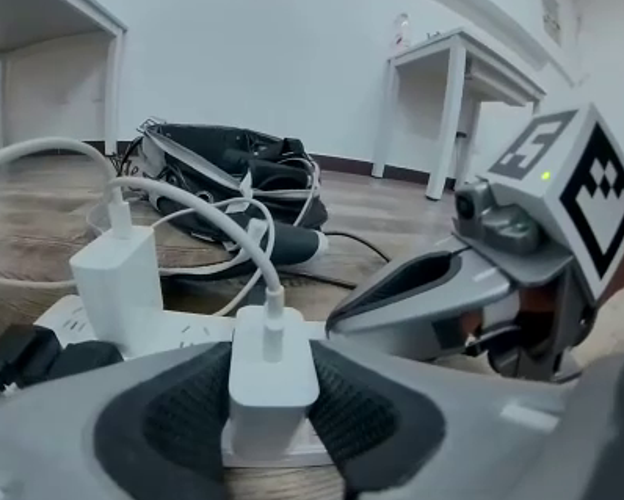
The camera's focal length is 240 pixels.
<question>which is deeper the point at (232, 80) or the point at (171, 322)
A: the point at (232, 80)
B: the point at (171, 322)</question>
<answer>A</answer>
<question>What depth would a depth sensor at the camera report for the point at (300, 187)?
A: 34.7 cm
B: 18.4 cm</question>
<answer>A</answer>
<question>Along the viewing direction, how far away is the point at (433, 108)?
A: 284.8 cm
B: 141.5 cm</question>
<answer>B</answer>
